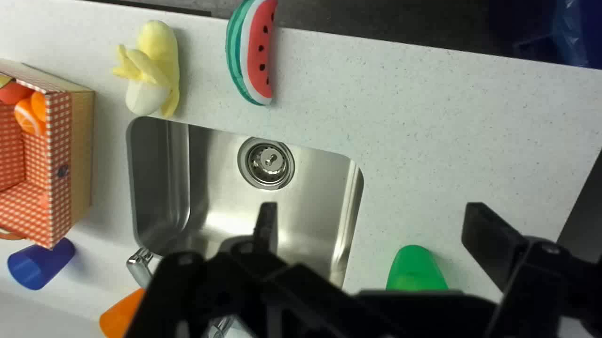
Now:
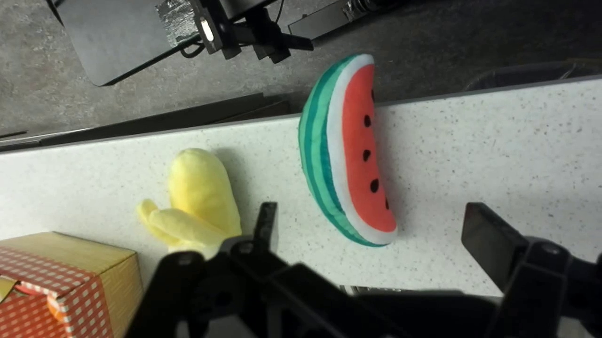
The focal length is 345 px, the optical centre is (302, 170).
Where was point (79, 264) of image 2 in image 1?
[55, 83]
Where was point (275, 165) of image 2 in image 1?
[210, 47]
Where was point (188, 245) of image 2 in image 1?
[145, 79]
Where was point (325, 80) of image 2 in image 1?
[247, 0]
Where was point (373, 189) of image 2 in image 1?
[261, 69]
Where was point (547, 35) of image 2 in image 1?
[443, 34]
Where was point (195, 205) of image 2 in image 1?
[154, 56]
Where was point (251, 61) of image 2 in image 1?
out of view
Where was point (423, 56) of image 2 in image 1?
[353, 22]
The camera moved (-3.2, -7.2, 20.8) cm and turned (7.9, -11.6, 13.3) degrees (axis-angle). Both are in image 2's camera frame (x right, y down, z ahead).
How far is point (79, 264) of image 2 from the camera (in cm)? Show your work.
Match in image 1: (55, 83)
Lens distortion: small
Without the rotation = (55, 83) rotated by (-7.9, 11.6, -13.3) degrees = (144, 183)
Disparity in y = 183 - 264 = -81 px
Pixels from centre = 183 - 170 = 13 px
Depth = (focal length · move down - pixels from centre · move ahead) / disparity = (345 · (-7.2) - 13 · 20.8) / (-81) = (-2484 - 270.4) / (-81) = -2754.4 / (-81) = 34.0 cm
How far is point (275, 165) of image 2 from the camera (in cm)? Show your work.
Match in image 1: (210, 47)
Lens distortion: small
Without the rotation = (210, 47) rotated by (-7.9, 11.6, -13.3) degrees = (265, 116)
Disparity in y = 116 - 165 = -49 px
Pixels from centre = 116 - 170 = -54 px
Depth = (focal length · move down - pixels from centre · move ahead) / disparity = (345 · (-7.2) - (-54) · 20.8) / (-49) = (-2484 - (-1123.2)) / (-49) = -1360.8 / (-49) = 27.8 cm
